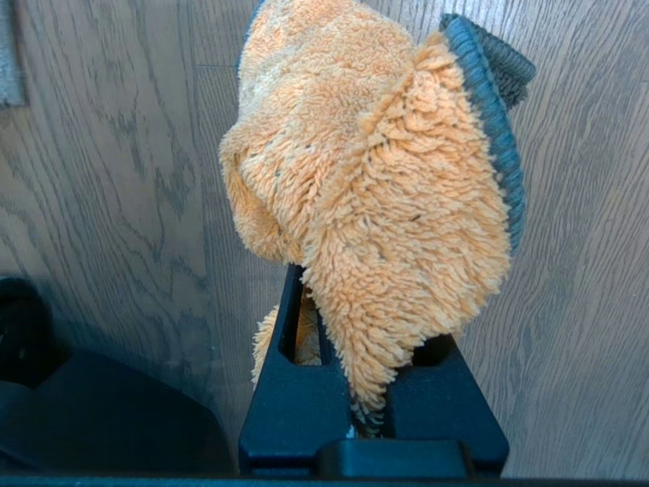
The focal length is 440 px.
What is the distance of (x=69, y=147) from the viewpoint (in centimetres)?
40.4

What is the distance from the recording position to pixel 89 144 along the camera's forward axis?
403 millimetres

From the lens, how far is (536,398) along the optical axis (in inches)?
21.35

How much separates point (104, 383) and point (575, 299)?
0.51 meters

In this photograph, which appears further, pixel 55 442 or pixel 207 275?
pixel 207 275

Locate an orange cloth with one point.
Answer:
(379,183)

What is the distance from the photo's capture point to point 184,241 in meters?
0.45

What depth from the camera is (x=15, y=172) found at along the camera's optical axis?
16.32 inches

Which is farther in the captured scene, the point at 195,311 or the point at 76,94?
the point at 195,311

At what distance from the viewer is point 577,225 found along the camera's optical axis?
43.9 cm

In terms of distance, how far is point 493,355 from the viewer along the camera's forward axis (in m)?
0.51

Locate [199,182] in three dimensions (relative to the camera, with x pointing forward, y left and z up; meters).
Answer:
(0.420, 0.123, 0.060)

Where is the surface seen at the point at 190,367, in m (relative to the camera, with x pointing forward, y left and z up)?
(0.522, 0.164, -0.152)

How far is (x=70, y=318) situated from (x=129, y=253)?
0.12 m

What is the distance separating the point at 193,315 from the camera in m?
0.49

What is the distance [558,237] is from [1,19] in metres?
0.55

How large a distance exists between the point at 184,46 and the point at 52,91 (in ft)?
0.43
